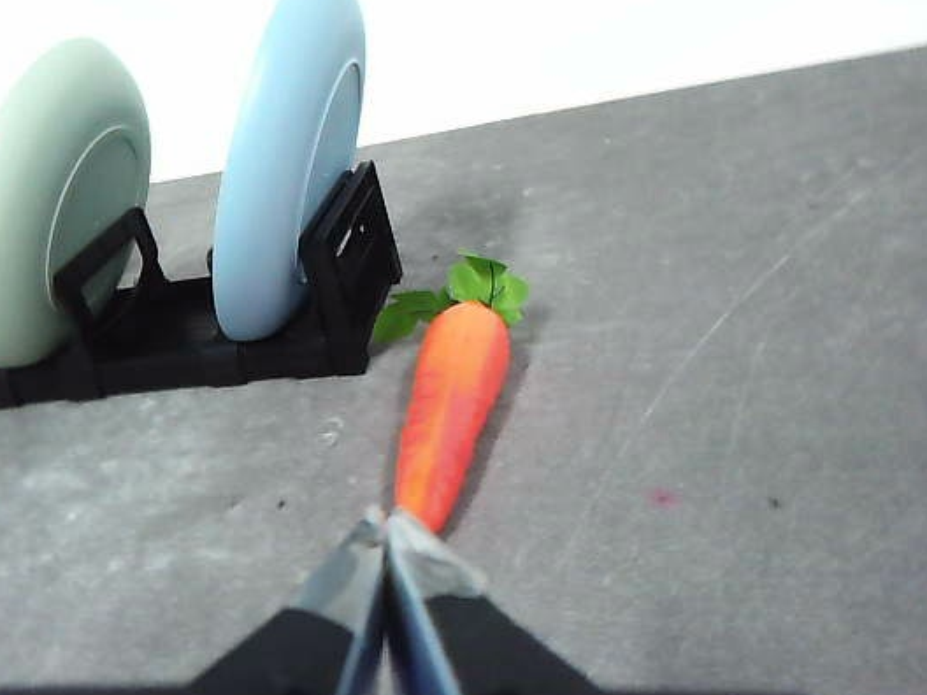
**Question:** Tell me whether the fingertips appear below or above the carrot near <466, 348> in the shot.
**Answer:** The fingertips appear below the carrot near <466, 348> in the shot.

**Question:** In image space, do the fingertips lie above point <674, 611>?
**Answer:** Yes.

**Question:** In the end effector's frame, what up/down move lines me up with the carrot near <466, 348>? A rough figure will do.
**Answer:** The TCP, moving up or down in the tool frame to center on the carrot near <466, 348>, needs to go 4 cm down.

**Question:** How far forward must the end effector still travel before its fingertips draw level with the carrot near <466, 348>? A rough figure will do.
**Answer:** About 22 cm, forward only.

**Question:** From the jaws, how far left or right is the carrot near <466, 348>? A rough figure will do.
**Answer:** For the carrot near <466, 348>: 4 cm to the right.

